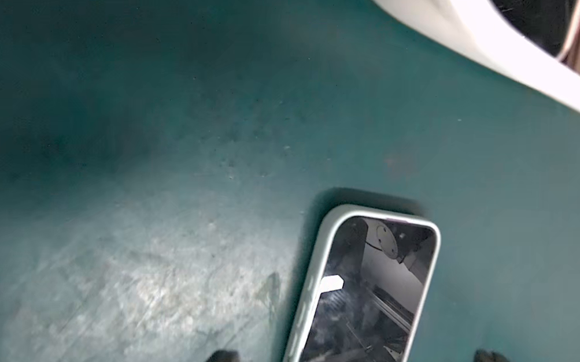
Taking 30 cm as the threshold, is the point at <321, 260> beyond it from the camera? No.
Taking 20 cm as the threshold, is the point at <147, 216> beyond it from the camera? No.
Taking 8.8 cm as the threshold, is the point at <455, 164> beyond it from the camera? Yes.
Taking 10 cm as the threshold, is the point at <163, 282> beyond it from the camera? Yes.
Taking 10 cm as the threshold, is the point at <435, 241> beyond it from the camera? Yes.
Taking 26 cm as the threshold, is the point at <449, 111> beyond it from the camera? No.
